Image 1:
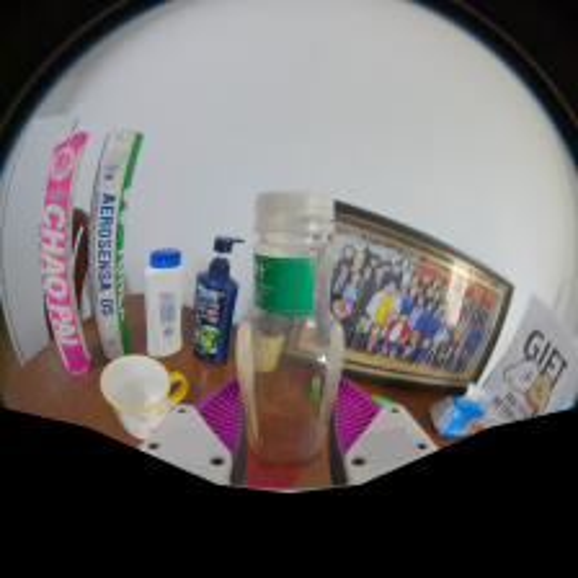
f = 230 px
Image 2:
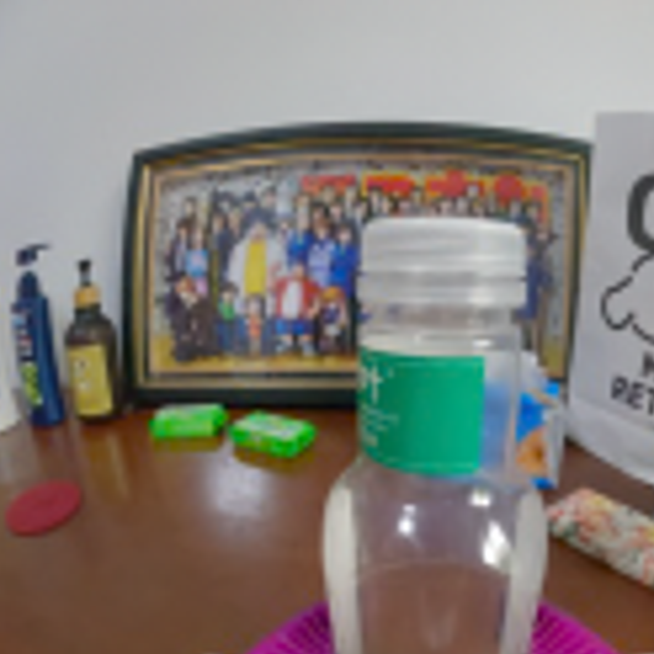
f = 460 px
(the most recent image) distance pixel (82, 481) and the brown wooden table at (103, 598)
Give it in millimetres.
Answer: 182 mm
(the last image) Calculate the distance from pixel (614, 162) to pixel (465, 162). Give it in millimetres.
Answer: 193 mm
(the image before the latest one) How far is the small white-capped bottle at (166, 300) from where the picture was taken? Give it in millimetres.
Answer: 338 mm
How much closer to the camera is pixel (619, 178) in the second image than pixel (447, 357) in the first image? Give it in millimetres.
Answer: 86 mm
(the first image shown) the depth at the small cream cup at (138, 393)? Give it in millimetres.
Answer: 239 mm
